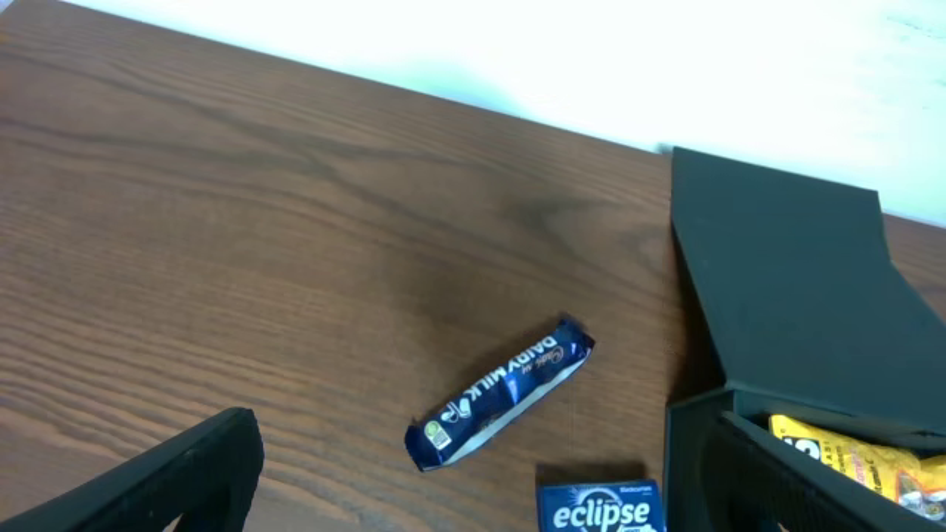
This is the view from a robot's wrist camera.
[request] Where does the dark lid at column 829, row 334 sit laterally compared with the fingertips? Answer in a sentence.
[reply] The horizontal offset in the image from the tool tip to the dark lid is 0.246m to the right.
[request] would 0.4m of forward travel leave the gripper short of the dark lid
[reply] no
[request] how far do I still have to push forward to be even with the blue stick wrapper at column 481, row 411
Answer in a sentence.
[reply] Projected onto the approach axis, the distance from the fingertips to the blue stick wrapper at column 481, row 411 comes to 0.170m.
[request] I need to line up with the blue stick wrapper at column 481, row 411. How far sideways? Answer in a sentence.
[reply] Centering the tool tip on the blue stick wrapper at column 481, row 411 calls for a sideways translation of 0.003m to the right.
